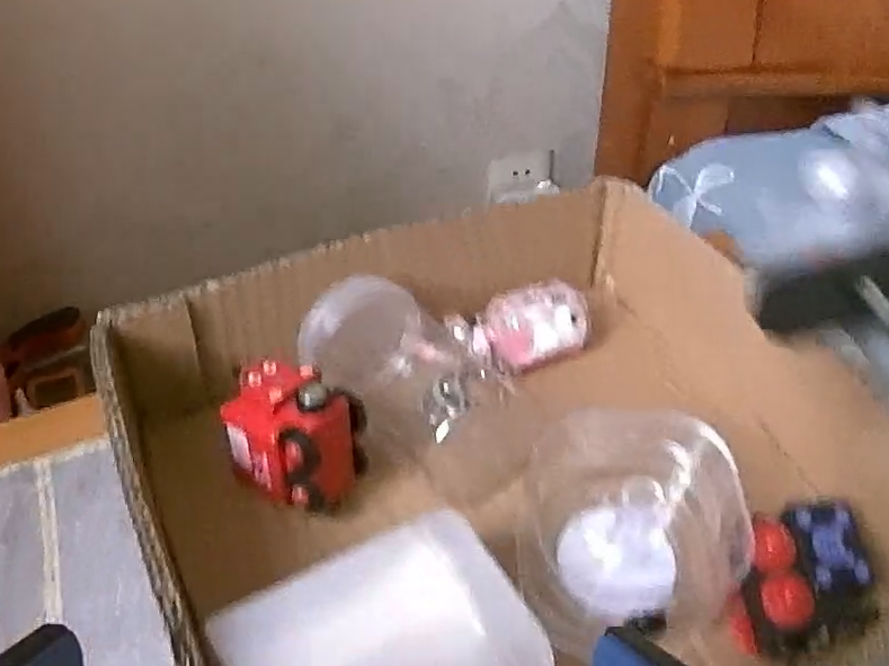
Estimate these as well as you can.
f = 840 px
To fix the centring error on the red toy train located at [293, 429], should the camera be rotated right or left?
Answer:
left
To slide the red toy train away from the centre of the photo, which side of it should you push on, left or right?
Answer:
right
